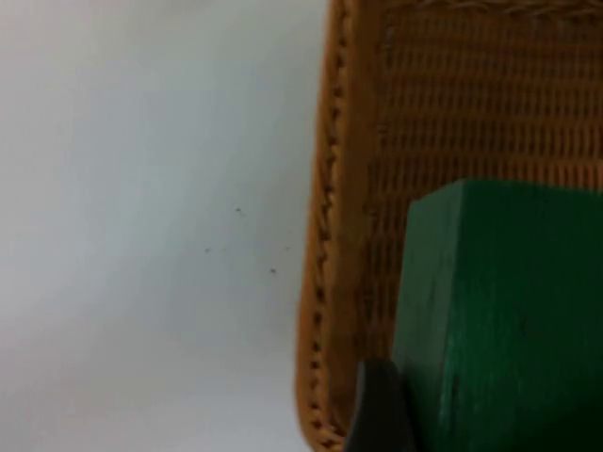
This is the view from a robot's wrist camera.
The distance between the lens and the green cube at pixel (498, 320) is 8.3 cm.
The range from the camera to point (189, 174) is 32.4 cm.
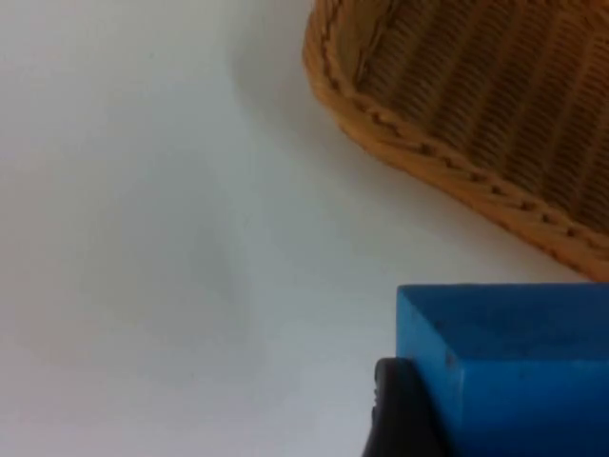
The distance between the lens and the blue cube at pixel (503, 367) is 8.3 cm.
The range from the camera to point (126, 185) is 27.7 cm.
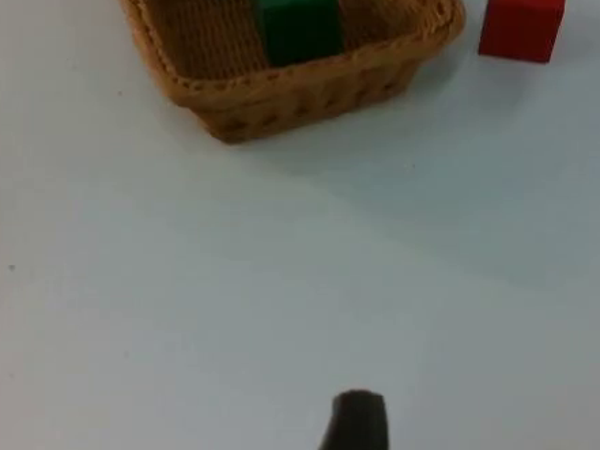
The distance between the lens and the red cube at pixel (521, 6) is 53.3 cm.
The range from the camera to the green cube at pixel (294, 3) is 51.4 cm.
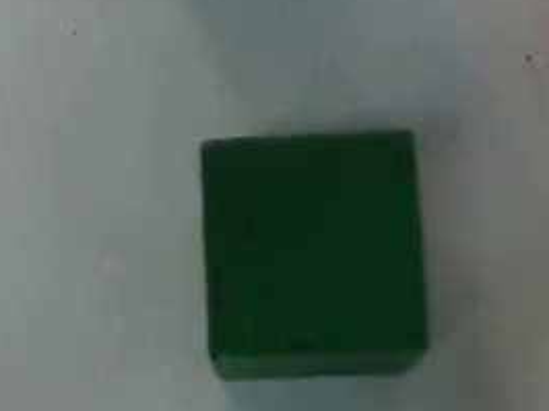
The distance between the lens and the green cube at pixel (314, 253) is 27.7 cm.
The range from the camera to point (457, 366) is 31.9 cm.
